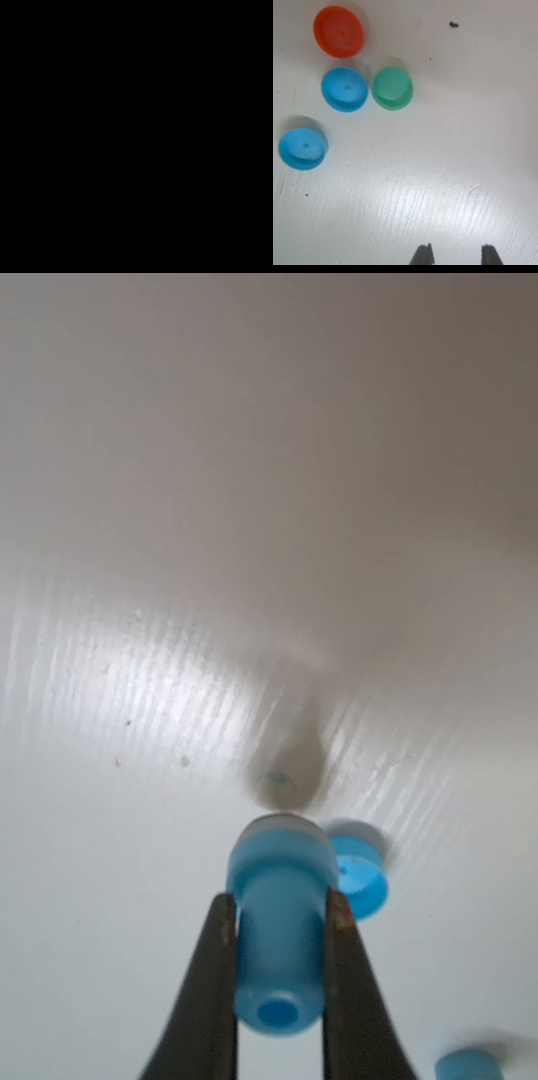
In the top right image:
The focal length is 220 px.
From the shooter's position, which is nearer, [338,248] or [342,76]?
[342,76]

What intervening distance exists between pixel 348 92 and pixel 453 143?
7.9 centimetres

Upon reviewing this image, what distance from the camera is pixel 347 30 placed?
14.3cm

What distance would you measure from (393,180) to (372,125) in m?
0.04

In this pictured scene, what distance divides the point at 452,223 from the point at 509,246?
65mm

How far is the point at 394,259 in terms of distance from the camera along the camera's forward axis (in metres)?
0.19

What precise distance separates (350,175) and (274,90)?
2.64 inches

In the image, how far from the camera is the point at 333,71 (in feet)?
0.48

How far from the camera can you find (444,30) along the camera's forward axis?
14.4cm

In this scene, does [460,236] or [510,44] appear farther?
[460,236]

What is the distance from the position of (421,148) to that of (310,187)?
8.1 centimetres

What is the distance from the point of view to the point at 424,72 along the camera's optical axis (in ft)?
0.50

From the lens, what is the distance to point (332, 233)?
7.24 inches

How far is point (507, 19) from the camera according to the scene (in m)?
0.14

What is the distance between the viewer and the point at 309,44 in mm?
148

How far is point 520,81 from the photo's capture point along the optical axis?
0.15m

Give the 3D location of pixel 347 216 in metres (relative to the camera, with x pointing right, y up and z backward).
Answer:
(-0.041, -0.059, -0.180)

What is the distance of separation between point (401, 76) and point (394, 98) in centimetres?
1.5

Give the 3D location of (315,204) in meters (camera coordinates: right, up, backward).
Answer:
(-0.061, -0.048, -0.177)

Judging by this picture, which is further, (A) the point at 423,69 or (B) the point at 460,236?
(B) the point at 460,236

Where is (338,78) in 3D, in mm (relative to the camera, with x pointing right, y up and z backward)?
(-39, 31, -148)
